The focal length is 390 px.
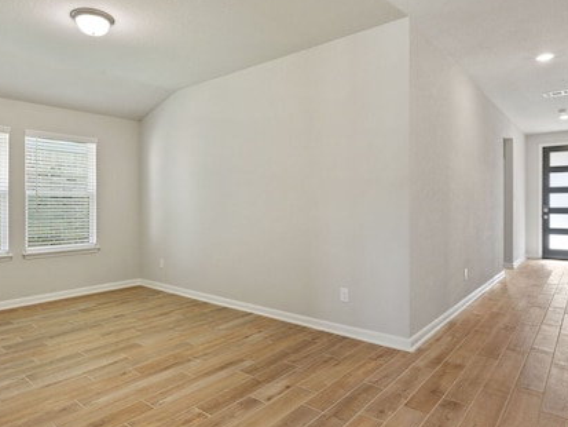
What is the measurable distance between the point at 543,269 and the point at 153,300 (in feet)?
22.1

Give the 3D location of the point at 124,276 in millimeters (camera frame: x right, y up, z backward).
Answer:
(-2401, -932, -5655)

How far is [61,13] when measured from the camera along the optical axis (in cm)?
291

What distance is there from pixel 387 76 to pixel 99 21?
7.87ft

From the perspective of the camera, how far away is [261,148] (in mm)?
4263

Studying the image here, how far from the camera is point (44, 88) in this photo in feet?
14.2

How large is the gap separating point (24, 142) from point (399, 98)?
4359 mm

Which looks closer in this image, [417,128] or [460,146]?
[417,128]

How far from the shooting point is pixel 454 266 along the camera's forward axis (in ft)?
14.4

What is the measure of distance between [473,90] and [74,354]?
17.3 feet

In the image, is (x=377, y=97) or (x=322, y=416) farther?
(x=377, y=97)

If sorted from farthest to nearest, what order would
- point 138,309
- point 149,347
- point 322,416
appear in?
1. point 138,309
2. point 149,347
3. point 322,416

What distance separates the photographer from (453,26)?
3.48 metres

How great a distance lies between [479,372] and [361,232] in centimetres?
133

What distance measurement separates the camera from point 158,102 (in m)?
5.34

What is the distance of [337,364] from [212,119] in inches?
122

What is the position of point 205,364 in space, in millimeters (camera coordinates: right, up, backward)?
(-616, -1150, -2998)

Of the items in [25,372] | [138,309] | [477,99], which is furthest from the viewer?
[477,99]

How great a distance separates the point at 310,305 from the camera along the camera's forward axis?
3.93 metres

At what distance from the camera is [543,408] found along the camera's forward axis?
254cm

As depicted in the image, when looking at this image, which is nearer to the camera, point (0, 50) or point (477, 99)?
point (0, 50)

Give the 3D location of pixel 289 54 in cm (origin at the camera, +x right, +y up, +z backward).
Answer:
(4, 163, -396)

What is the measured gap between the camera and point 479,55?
4209 millimetres
